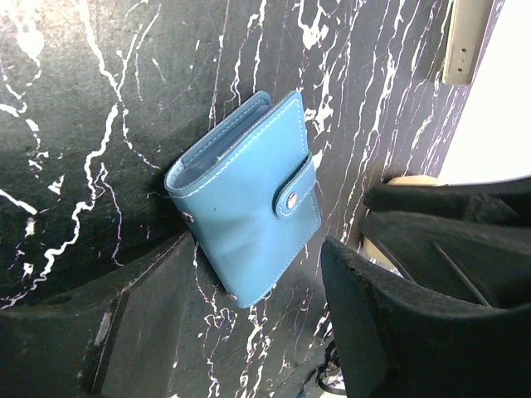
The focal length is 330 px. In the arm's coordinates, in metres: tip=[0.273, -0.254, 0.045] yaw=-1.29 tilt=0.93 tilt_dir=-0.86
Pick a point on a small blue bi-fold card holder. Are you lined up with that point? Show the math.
Small blue bi-fold card holder: at (241, 186)
Spot straight below the gripper: (240, 234)
Error right in the image ~ 0.001 m
Error up in the image ~ 0.025 m
Image right, in the arm's axes = (cos(yaw), sin(yaw)) = (cos(-1.29), sin(-1.29)) = (0.277, -0.961)
Image up, in the arm's axes = (-sin(yaw), cos(yaw)) = (0.961, 0.277)
Move = error right * image right + error up * image up = 0.001 * (0.277, -0.961) + 0.025 * (0.961, 0.277) = (0.024, 0.006) m
Goal = tip + move = (0.273, -0.254) + (0.024, 0.006) = (0.297, -0.248) m
Length of the move = sqrt(0.024**2 + 0.006**2) = 0.025 m
Lined up (within 0.02 m)? 0.025 >= 0.02, so no
